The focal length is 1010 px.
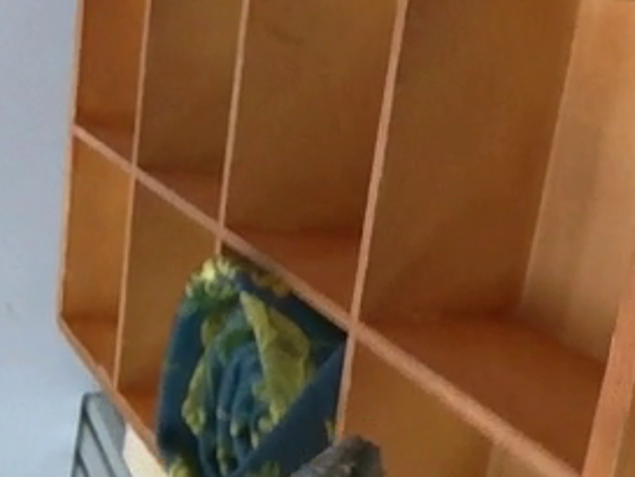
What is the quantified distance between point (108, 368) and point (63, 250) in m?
0.071

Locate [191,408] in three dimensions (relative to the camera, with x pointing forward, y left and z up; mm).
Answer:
(307, 35, -49)

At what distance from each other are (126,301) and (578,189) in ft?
0.666

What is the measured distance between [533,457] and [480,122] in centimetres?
8.7

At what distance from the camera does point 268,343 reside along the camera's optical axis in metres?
0.253

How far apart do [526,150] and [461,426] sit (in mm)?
70

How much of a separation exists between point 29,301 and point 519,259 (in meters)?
0.375

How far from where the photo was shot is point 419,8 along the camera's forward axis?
216mm

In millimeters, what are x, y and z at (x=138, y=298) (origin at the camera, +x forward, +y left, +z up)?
(388, 61, -22)

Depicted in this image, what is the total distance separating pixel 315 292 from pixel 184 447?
0.266ft

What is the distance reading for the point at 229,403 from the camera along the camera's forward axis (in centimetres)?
29.6

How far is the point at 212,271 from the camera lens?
0.954ft

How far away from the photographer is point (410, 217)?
0.230 m

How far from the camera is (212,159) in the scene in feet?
1.205

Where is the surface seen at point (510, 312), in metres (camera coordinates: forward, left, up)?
(0.247, -0.047, -0.018)

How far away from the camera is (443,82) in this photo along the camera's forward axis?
22.4cm

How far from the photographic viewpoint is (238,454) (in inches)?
11.56

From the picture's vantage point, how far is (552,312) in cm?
23.7
